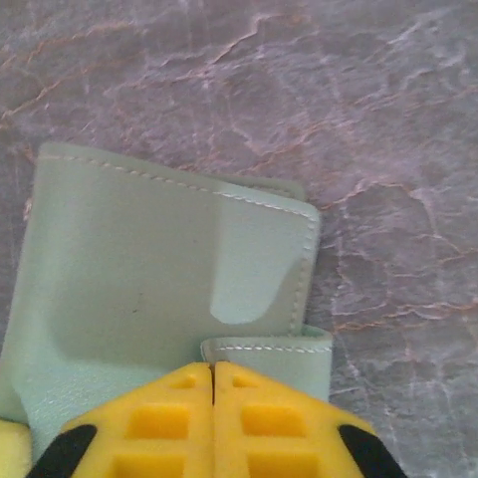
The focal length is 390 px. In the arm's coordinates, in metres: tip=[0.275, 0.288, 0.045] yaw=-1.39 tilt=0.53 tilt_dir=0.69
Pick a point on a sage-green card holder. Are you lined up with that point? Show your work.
Sage-green card holder: pixel (142, 259)
Spot straight below the gripper: (242, 348)
Error right in the picture ≈ -0.017 m
Error up in the picture ≈ 0.029 m
Picture right, in the arm's axes = (cos(yaw), sin(yaw)) = (cos(-1.39), sin(-1.39)) = (0.180, -0.984)
Picture up, in the arm's axes = (-sin(yaw), cos(yaw)) = (0.984, 0.180)
Move = error right · picture right + error up · picture up = -0.017 · (0.180, -0.984) + 0.029 · (0.984, 0.180) = (0.025, 0.022) m
New position = tip + move = (0.275, 0.288) + (0.025, 0.022) = (0.300, 0.310) m
Length of the move = √(0.025² + 0.022²) = 0.033 m
Lined up (within 0.02 m)? 0.033 ≥ 0.02, so no
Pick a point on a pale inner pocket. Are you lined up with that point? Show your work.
Pale inner pocket: pixel (267, 351)
Spot straight below the gripper: (242, 348)
Error right in the picture ≈ 0.011 m
Error up in the picture ≈ 0.005 m
Picture right, in the arm's axes = (cos(yaw), sin(yaw)) = (cos(-1.39), sin(-1.39)) = (0.180, -0.984)
Picture up, in the arm's axes = (-sin(yaw), cos(yaw)) = (0.984, 0.180)
Move = error right · picture right + error up · picture up = 0.011 · (0.180, -0.984) + 0.005 · (0.984, 0.180) = (0.007, -0.010) m
New position = tip + move = (0.275, 0.288) + (0.007, -0.010) = (0.282, 0.278) m
Length of the move = √(0.007² + (-0.010)²) = 0.012 m
Lined up (within 0.02 m)? 0.012 < 0.02, so yes
